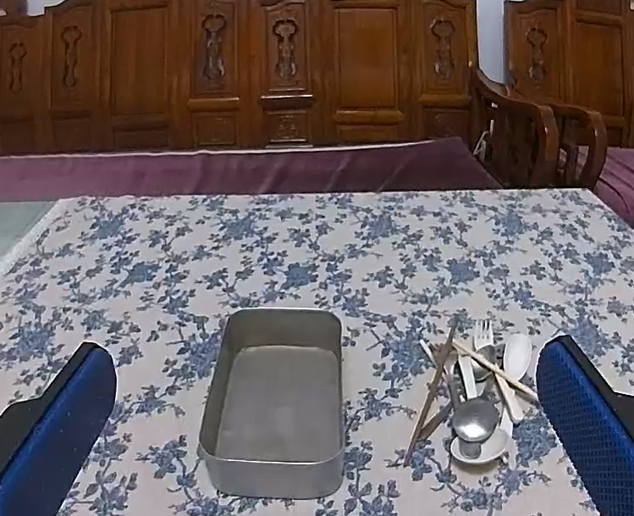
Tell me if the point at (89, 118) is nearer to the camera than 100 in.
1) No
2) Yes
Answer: 2) Yes
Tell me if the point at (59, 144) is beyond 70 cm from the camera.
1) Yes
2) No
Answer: 1) Yes
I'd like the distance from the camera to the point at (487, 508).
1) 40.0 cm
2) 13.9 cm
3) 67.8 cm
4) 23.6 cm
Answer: 1) 40.0 cm
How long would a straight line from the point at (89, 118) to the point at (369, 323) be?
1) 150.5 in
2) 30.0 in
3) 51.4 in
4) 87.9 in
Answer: 3) 51.4 in
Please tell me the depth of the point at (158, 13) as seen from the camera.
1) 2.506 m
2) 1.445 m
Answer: 2) 1.445 m
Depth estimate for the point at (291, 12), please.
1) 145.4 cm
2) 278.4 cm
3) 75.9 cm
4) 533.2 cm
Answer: 1) 145.4 cm
